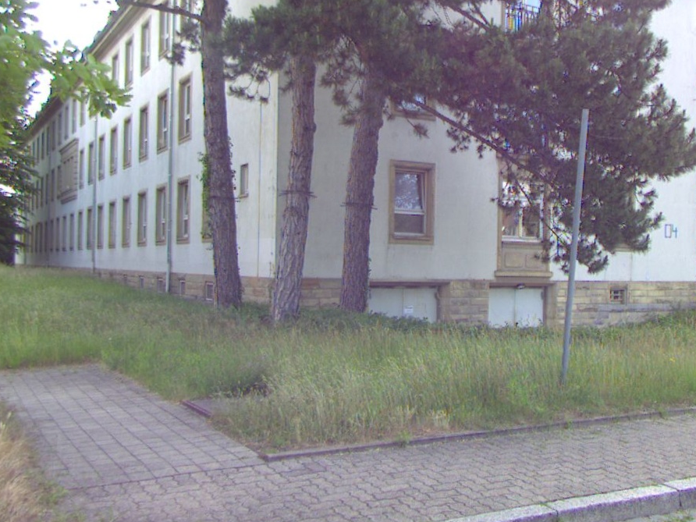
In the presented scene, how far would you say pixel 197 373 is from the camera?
26.1 feet

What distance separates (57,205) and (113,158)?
17.7 meters

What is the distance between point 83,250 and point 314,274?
2693 cm

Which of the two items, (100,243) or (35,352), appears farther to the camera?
(100,243)

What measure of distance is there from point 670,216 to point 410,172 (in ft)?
33.1

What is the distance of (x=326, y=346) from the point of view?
30.3 ft

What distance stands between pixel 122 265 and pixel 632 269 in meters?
21.7

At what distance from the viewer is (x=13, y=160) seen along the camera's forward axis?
1931 inches

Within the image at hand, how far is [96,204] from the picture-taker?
40.6 m

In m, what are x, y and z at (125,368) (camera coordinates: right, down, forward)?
(-2.72, 1.26, 9.48)

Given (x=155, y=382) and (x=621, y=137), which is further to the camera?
(x=621, y=137)

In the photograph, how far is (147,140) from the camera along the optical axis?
102 ft

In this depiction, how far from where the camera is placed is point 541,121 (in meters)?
16.0

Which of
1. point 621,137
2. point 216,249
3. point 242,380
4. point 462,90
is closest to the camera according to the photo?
point 242,380

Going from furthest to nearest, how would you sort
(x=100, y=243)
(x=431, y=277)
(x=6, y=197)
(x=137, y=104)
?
(x=6, y=197)
(x=100, y=243)
(x=137, y=104)
(x=431, y=277)

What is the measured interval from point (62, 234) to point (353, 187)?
39.3m

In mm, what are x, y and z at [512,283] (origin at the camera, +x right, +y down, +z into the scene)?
(5202, 682, 24201)

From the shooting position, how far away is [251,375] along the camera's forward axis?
7.97 metres

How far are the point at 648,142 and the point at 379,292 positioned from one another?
1106 cm

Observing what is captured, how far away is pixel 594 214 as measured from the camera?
1496cm

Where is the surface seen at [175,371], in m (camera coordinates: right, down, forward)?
(-1.89, 1.15, 8.49)

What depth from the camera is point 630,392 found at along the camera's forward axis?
25.2ft

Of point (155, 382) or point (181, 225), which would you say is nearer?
point (155, 382)
